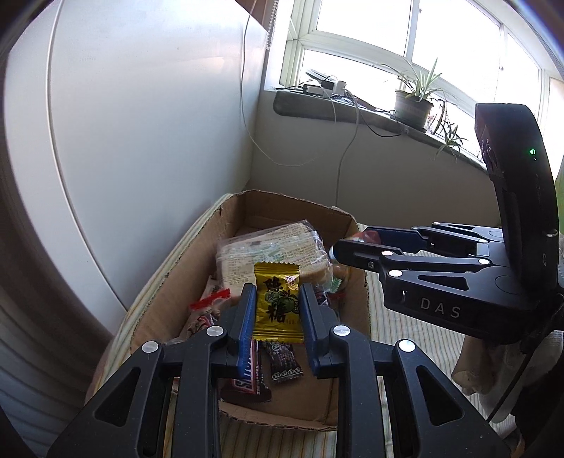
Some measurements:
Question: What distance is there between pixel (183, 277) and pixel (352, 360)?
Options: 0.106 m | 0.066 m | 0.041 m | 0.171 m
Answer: 0.171 m

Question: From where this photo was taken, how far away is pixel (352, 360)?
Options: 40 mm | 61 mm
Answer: 61 mm

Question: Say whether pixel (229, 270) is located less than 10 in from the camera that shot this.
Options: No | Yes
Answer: Yes

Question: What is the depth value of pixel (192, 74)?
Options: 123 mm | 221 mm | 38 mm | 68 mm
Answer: 221 mm

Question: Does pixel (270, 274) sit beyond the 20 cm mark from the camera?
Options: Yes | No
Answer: No

